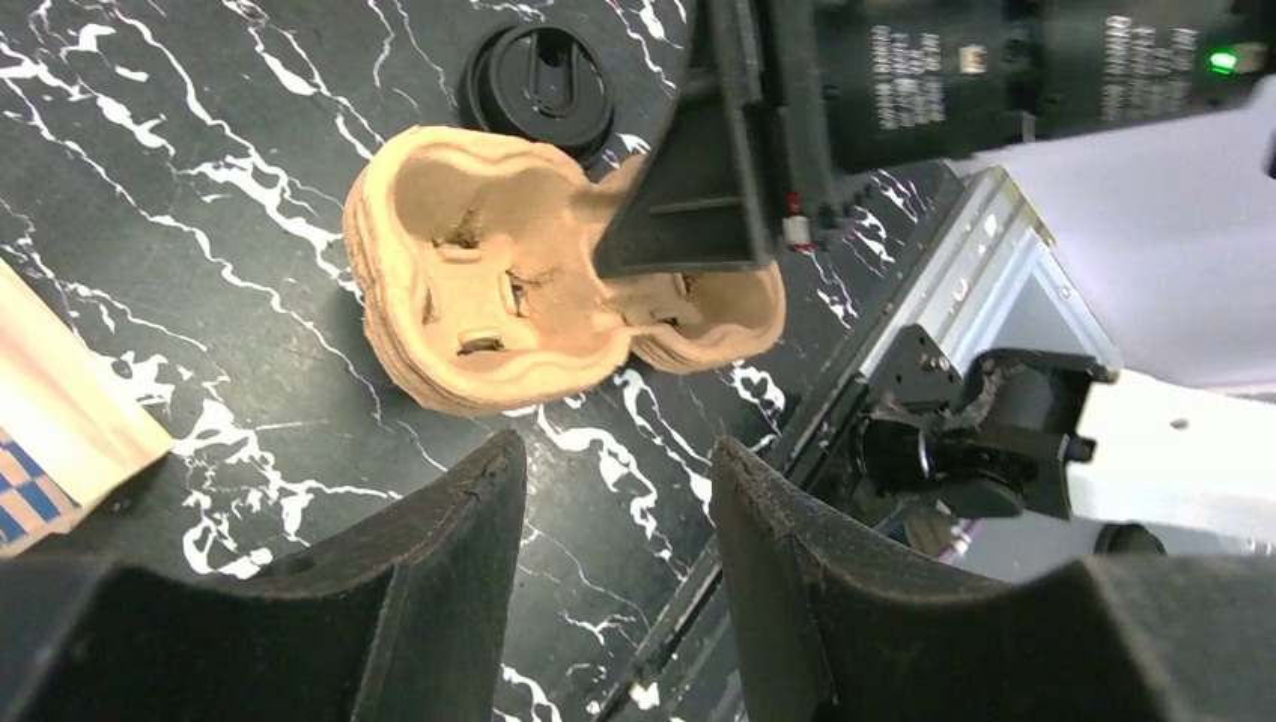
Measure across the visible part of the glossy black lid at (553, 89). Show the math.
Physical size ≈ 8.2 cm
Opposite edges: (469, 61), (613, 110)
Size in the image = √((613 - 469)² + (110 - 61)²) = 152 px
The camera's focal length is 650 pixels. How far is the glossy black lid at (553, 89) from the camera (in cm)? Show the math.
Depth = focal length · physical size / size in the image = 650 · 8.2 / 152 = 35.1 cm
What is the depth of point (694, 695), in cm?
37.7
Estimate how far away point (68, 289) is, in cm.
27.1
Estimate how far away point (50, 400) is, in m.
0.255
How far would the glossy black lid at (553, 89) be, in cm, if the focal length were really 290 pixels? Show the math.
Depth = focal length · physical size / size in the image = 290 · 8.2 / 152 = 15.6 cm
